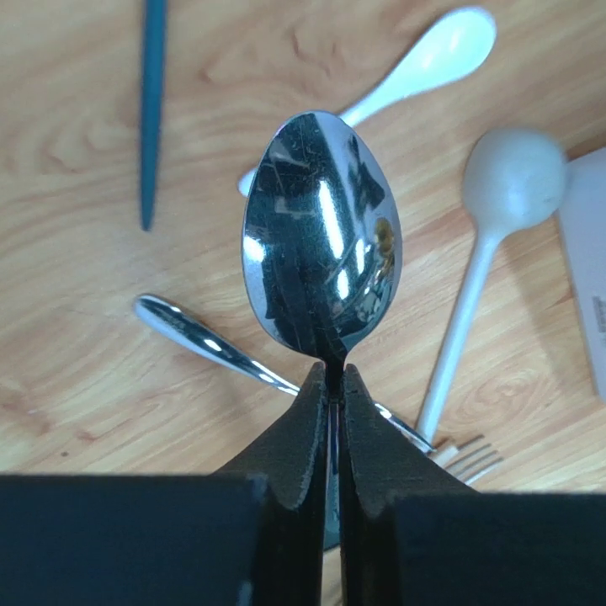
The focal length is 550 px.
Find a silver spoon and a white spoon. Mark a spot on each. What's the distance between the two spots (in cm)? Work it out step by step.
Silver spoon: pixel (320, 249), depth ~ 11.8 cm
White spoon: pixel (451, 51), depth ~ 23.5 cm
Gap across the image ~ 11.1 cm
Depth gap = 23.5 - 11.8 = 11.7 cm
Distance = sqrt(gap across the image**2 + depth gap**2) = sqrt(11.1**2 + 11.7**2) = 16.1 cm
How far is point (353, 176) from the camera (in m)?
0.120
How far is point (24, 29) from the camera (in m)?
0.210
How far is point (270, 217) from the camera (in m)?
0.117
